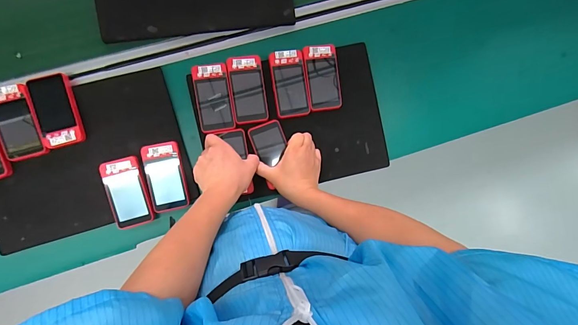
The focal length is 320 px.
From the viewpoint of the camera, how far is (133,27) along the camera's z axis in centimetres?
56.8

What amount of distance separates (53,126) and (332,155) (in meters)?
0.493

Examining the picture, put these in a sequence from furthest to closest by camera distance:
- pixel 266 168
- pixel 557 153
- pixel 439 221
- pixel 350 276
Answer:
pixel 439 221, pixel 557 153, pixel 266 168, pixel 350 276

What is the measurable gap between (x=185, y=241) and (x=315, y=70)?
38.7cm

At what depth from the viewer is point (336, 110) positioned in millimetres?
606

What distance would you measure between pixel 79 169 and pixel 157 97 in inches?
7.32

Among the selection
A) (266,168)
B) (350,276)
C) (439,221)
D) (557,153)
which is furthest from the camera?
(439,221)

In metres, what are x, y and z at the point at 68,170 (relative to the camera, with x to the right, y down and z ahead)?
(-0.389, 0.015, 0.561)

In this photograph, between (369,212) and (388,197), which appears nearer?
(369,212)

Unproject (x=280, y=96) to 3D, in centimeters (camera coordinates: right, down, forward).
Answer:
(-1.5, -12.3, 59.0)

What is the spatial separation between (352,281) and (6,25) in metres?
0.675

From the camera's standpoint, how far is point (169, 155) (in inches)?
22.24

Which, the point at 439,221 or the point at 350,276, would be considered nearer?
the point at 350,276

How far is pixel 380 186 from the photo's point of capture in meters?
2.370

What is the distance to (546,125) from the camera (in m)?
1.665

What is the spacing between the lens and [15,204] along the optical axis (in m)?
0.548

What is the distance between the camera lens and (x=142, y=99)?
0.574m

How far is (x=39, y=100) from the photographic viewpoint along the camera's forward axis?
0.540m

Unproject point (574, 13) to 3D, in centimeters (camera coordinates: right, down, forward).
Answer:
(62.0, -32.4, 68.9)

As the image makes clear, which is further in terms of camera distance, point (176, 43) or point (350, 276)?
point (176, 43)

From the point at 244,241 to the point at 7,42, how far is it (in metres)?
0.546

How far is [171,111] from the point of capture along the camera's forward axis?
585 mm

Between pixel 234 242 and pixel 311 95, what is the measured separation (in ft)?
1.056
